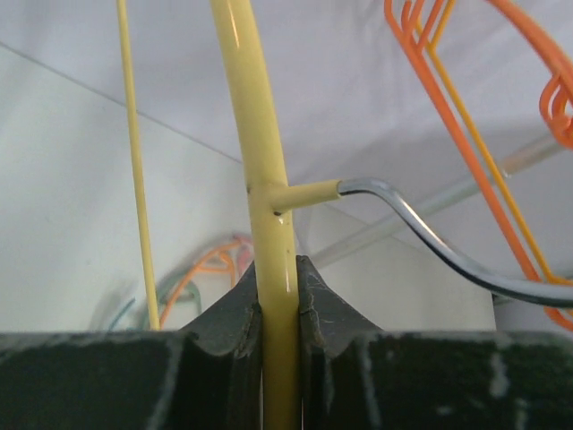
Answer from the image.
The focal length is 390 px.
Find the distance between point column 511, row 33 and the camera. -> 422 millimetres.
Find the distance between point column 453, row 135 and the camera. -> 340 millimetres.
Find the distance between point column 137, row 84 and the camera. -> 559 millimetres.
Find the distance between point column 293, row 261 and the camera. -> 101 millimetres.
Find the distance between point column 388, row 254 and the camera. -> 791 millimetres.
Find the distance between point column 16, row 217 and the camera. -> 464 millimetres.
